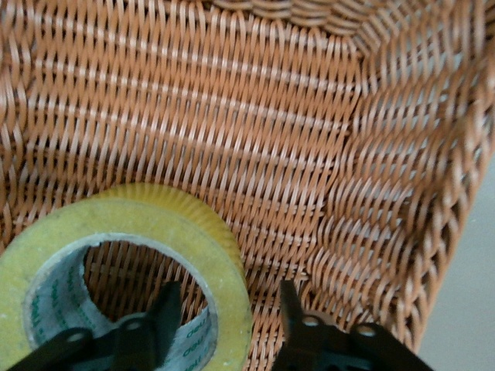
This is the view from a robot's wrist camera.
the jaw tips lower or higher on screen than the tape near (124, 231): lower
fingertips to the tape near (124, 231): 69 mm
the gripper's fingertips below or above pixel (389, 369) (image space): above
